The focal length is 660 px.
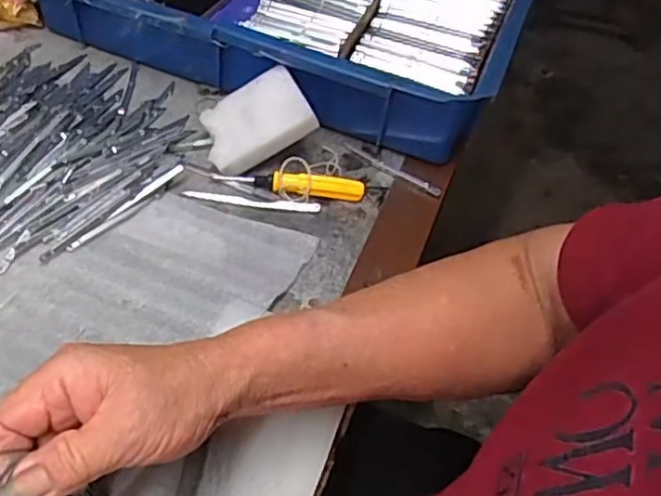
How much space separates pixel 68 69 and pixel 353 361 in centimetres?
40.1

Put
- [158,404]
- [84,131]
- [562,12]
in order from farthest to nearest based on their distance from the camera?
[562,12] → [84,131] → [158,404]

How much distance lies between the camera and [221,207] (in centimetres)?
49.3

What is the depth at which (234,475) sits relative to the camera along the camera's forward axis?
1.220 ft

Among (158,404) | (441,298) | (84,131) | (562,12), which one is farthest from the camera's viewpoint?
(562,12)

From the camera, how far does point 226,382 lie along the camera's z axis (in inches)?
11.96

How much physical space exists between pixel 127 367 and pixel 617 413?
188 millimetres

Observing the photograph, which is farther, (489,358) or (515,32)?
(515,32)

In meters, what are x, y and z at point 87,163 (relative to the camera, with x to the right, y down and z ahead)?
(-0.182, -0.063, 0.473)

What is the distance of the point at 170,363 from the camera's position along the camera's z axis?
294mm

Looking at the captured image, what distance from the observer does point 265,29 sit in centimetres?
56.6

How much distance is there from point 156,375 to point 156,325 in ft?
0.45

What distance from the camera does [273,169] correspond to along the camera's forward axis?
0.51m

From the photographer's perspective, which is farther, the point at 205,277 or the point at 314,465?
the point at 205,277

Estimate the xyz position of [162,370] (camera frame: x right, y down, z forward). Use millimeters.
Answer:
(-74, 53, 290)

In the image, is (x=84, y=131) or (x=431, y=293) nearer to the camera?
(x=431, y=293)

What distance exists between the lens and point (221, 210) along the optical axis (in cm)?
49.2

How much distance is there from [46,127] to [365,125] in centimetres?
25.5

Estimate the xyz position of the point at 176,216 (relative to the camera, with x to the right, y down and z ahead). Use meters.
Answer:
(-0.115, -0.023, 0.480)

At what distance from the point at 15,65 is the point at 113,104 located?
0.11m

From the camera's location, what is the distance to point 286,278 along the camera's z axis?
45.5 cm

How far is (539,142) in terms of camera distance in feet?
4.79

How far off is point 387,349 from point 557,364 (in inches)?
3.01
